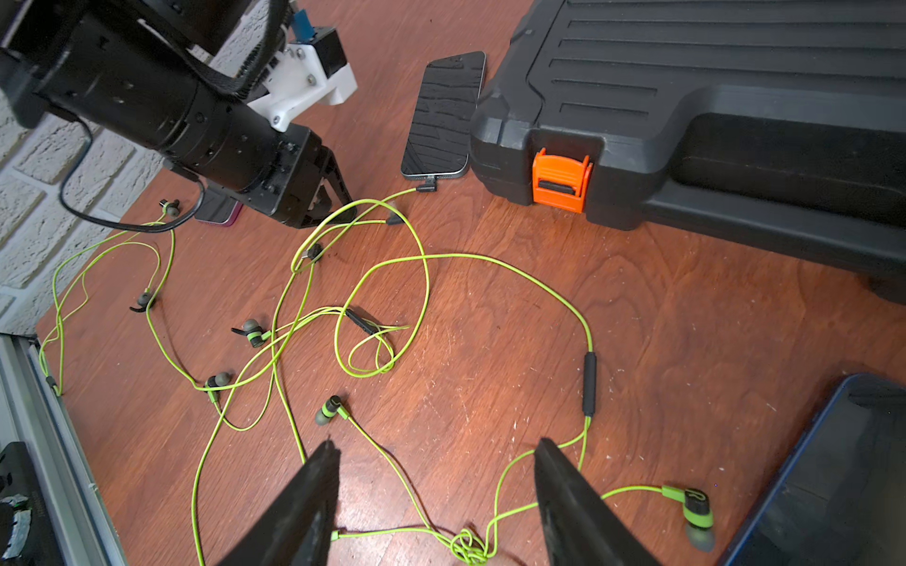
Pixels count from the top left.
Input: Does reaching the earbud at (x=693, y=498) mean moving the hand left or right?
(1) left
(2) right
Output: 2
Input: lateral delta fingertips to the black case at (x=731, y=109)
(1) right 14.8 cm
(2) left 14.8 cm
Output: 1
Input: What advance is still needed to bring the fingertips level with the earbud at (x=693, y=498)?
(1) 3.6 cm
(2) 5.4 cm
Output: 1
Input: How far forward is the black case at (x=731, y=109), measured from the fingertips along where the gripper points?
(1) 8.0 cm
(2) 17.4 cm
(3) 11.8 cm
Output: 3
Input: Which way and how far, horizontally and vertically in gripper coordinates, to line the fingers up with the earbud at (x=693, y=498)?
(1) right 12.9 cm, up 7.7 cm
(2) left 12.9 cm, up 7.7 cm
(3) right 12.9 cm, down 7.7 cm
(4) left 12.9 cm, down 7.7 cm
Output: 3
